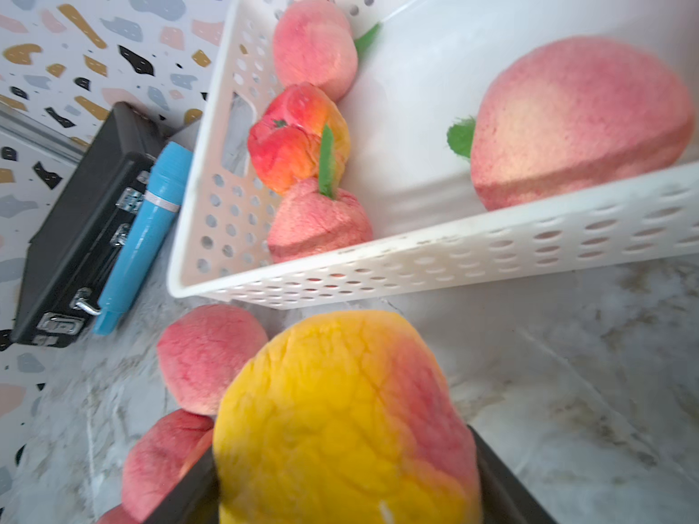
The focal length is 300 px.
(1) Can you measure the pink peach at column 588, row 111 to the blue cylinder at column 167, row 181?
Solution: roughly 37.9 centimeters
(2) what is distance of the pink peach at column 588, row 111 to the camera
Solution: roughly 9.6 centimeters
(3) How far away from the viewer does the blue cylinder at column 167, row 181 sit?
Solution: roughly 34.6 centimeters
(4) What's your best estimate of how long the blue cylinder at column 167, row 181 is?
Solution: roughly 22.9 centimeters
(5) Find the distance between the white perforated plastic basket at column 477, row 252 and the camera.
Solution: roughly 11.9 centimeters
